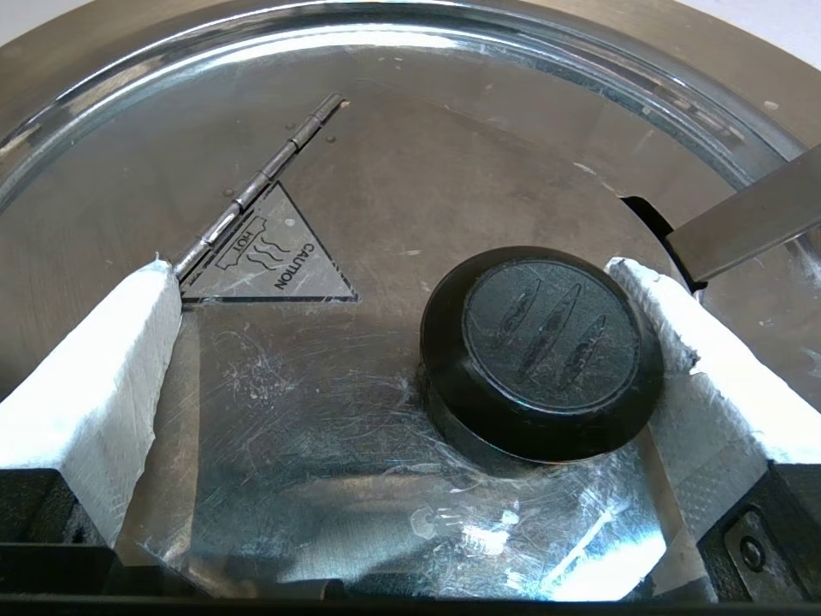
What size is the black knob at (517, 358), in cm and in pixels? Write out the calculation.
Physical span ~ 4.4 cm
Edge pixels: (426, 377), (652, 331)
Apparent span = sqrt((652 - 426)**2 + (377 - 331)**2) = 231 px
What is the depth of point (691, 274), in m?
0.127
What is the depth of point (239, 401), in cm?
11.9
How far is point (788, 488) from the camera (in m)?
0.074
